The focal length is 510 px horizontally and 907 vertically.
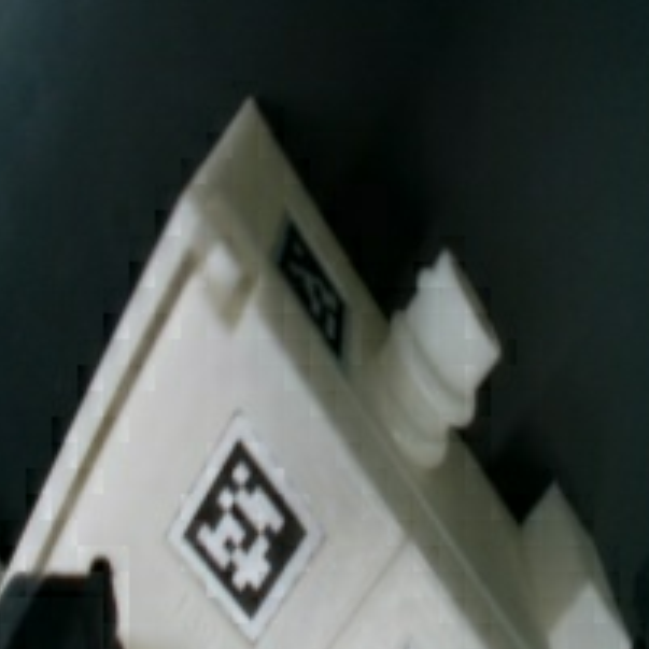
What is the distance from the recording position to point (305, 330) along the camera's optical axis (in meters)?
0.110

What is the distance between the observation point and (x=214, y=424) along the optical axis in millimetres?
106

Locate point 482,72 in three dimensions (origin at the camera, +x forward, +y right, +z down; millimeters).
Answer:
(140, 44, -39)

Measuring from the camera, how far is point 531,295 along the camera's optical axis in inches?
6.03

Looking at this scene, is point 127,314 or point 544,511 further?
point 544,511

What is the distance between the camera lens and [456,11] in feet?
0.451

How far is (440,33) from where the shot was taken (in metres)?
0.139

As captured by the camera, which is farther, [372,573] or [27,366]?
[27,366]

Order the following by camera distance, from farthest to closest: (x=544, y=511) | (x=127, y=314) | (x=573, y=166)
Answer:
(x=544, y=511)
(x=573, y=166)
(x=127, y=314)

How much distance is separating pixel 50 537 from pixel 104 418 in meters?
0.023

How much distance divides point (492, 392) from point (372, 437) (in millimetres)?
64

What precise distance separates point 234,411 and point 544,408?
0.345ft

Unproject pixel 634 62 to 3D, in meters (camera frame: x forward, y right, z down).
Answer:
(0.137, 0.084, -0.040)

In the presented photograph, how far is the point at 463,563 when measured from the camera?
0.121 metres

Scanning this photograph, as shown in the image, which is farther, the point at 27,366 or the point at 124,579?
the point at 27,366

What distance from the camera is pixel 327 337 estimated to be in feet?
0.389

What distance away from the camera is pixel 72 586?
0.242 feet

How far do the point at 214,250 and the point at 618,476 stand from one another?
139mm

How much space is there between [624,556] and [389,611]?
0.106 meters

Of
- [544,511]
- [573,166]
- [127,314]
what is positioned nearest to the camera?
[127,314]

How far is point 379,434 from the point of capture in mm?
117

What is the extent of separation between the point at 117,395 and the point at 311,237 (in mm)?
55

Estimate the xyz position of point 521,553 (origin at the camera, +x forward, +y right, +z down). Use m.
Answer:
(0.160, 0.062, 0.041)
